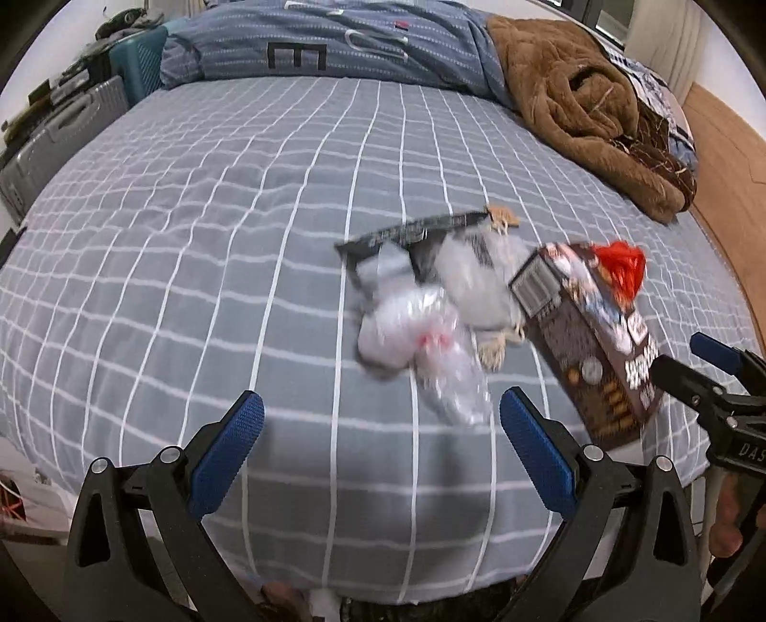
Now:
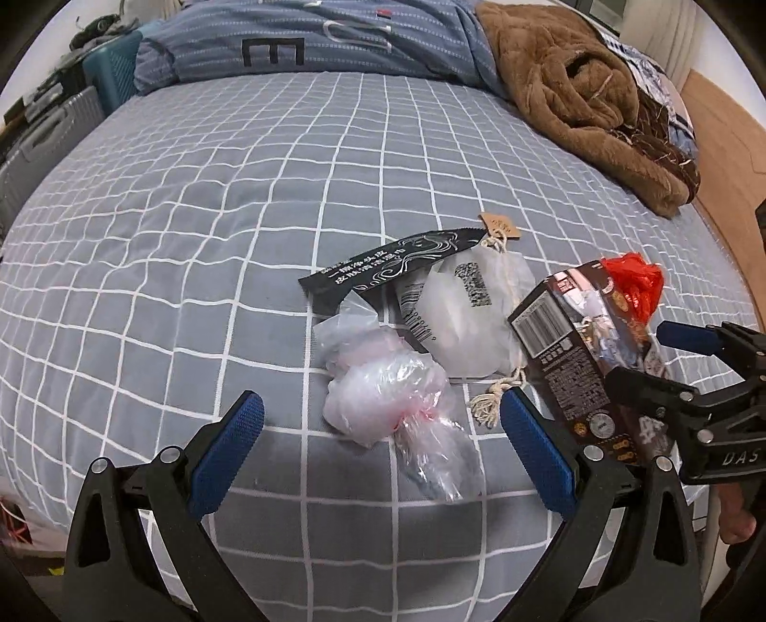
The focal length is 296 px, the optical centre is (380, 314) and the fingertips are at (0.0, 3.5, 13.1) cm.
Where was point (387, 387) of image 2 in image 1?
[415, 312]
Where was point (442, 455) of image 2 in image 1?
[457, 378]
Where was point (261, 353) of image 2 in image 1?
[301, 299]
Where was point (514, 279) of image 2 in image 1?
[514, 256]
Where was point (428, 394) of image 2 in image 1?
[447, 320]
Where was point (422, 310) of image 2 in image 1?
[438, 266]
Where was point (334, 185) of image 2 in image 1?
[361, 175]
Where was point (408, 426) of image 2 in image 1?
[429, 350]
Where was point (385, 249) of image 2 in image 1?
[406, 225]
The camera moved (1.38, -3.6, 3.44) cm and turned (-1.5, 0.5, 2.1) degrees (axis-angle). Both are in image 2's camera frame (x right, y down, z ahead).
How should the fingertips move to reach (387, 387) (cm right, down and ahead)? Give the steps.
In image 1: (415, 312)
Lens distortion: small
Without the rotation = (415, 312) rotated by (1.5, -0.5, -2.1) degrees = (412, 303)
Parallax in y = 303 - 387 = -84 px
Pixels from centre = 303 - 314 = -11 px
Depth = (focal length * move down - pixels from centre * move ahead) / parallax = (296 * (-3.6) - (-11) * 3.44) / (-84) = (-1065.6 - (-37.84)) / (-84) = -1027.76 / (-84) = 12.2 cm
Right of the camera = (x - centre x) * depth / focal length = (387 - 380) * 12.2 / 296 = 0.3 cm
Down from the camera = (y - centre y) * depth / focal length = (387 - 314) * 12.2 / 296 = 3.0 cm
From the fingertips = (right, down, depth) - fingertips = (0.3, 3.0, 12.2) - (0.0, 3.5, 13.1) = (0.3, -0.5, -0.9) cm
Between the fingers? yes
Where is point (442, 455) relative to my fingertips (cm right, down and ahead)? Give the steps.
In image 1: (457, 378)
Lens distortion: too large to triangulate
Depth by eye ~ 12.5 cm
Right of the camera ~ 2.9 cm
Down from the camera ~ 6.6 cm
From the fingertips = (right, down, depth) - fingertips = (2.9, 6.6, 12.5) - (0.0, 3.5, 13.1) = (2.9, 3.1, -0.6) cm
Between the fingers? no
